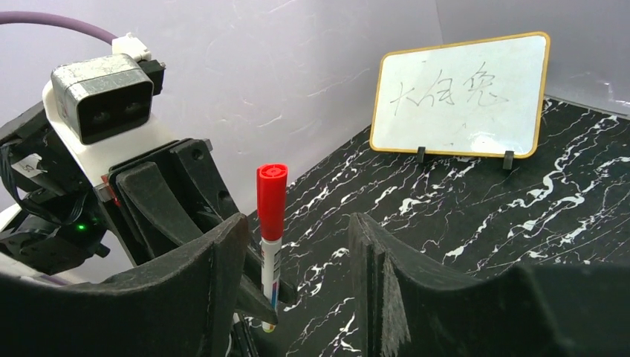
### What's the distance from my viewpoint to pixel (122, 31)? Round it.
20 in

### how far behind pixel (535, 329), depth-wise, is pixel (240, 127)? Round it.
25 in

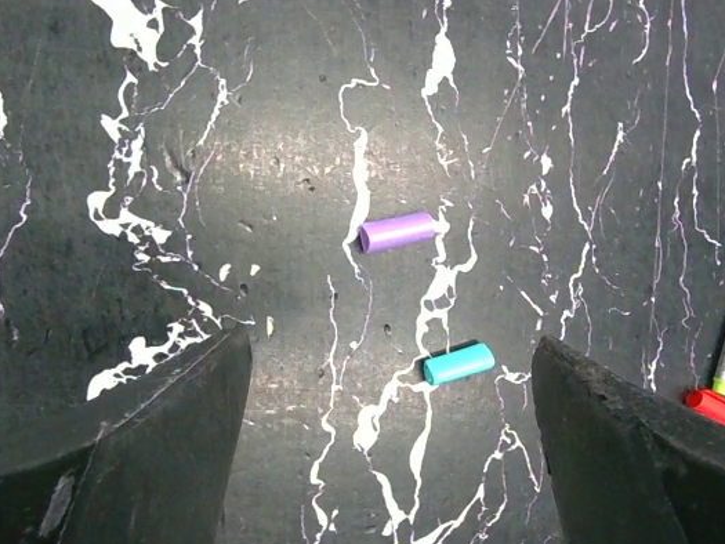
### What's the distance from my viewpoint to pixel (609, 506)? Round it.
4 in

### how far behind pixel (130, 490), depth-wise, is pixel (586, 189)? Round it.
8 in

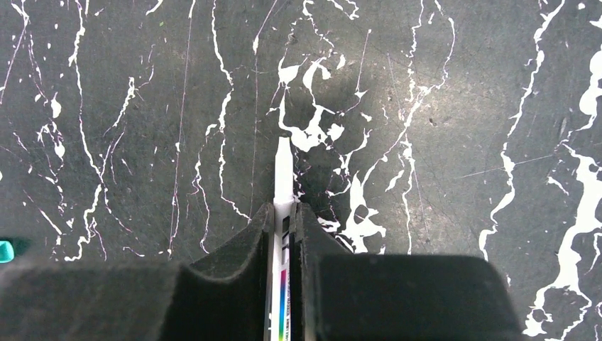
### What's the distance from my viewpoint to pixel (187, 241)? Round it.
7 in

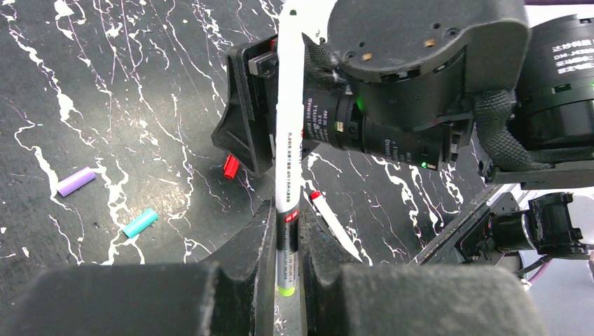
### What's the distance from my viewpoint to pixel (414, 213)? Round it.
18 in

